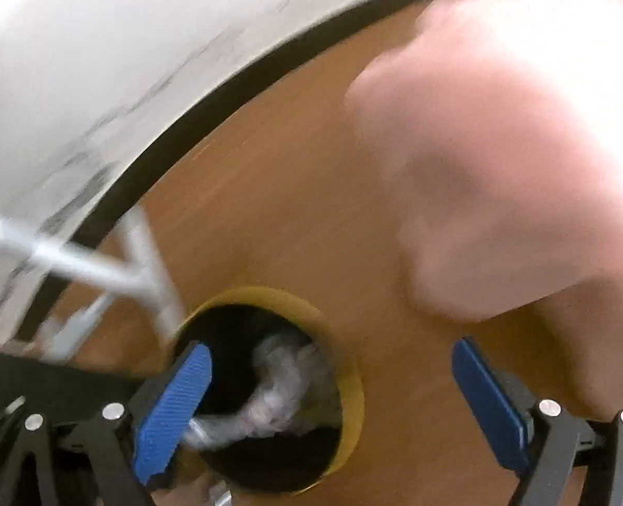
depth from camera for the point at (418, 119)
Report lengths in centimeters.
19.6 centimeters.

Say which is more distant from the camera: the point at (185, 35) or the point at (164, 123).
The point at (164, 123).

Looking at this photo, would you say the point at (420, 70) is nearer to the camera than the point at (439, 441)? Reply YES or NO.
YES.

Tell me how far it is between the point at (379, 488) and the point at (257, 204). Report lengths in centimeters.
51.5 centimeters.

